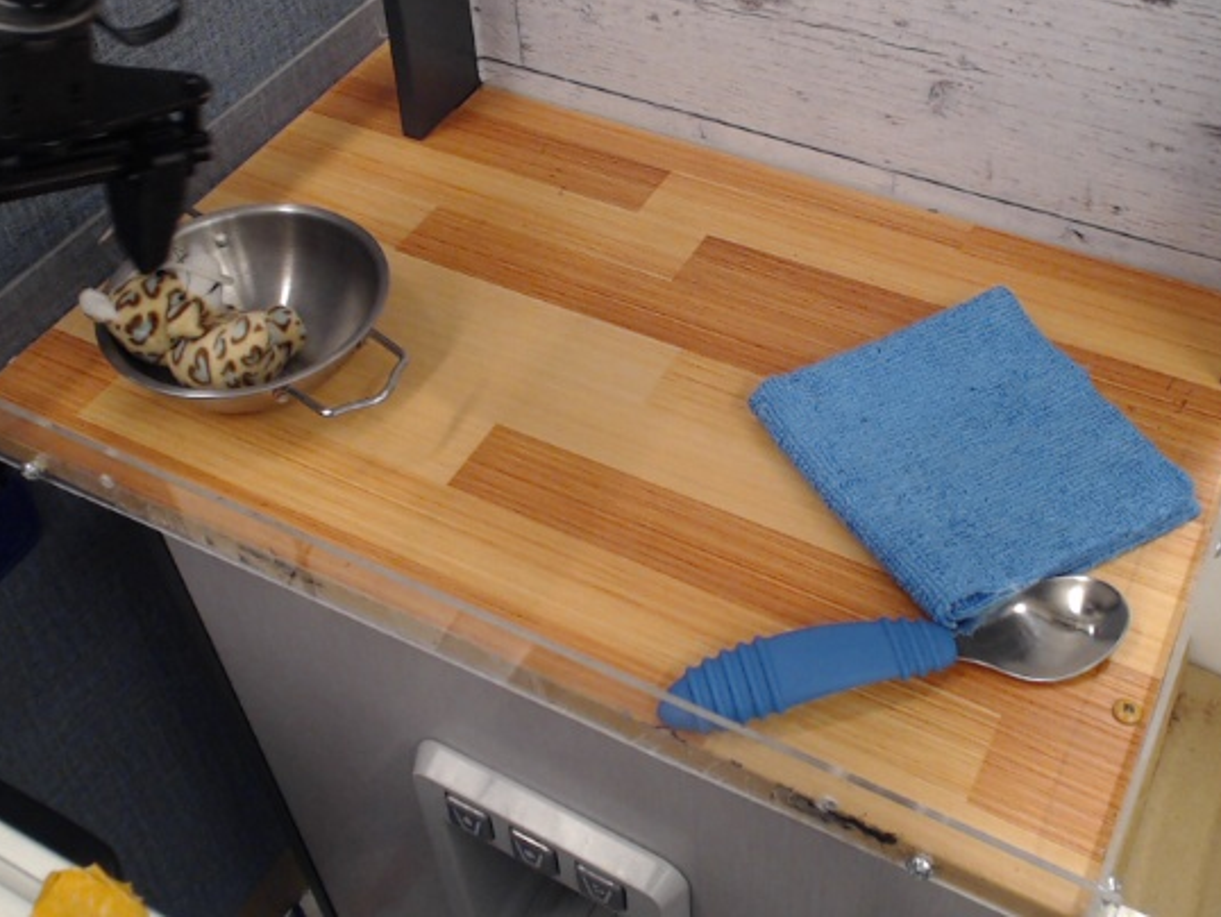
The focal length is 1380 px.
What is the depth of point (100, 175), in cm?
42.9
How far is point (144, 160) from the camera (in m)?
0.428
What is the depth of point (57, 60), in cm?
38.3
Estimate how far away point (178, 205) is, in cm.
44.3
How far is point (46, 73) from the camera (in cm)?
38.4
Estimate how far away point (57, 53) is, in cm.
38.1
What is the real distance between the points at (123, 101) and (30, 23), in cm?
5.6
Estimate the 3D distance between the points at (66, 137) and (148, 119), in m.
0.033
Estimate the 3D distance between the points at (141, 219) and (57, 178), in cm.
2.9
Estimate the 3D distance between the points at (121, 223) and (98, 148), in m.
0.042
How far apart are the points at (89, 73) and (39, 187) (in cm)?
4.7
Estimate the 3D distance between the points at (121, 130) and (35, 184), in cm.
3.2
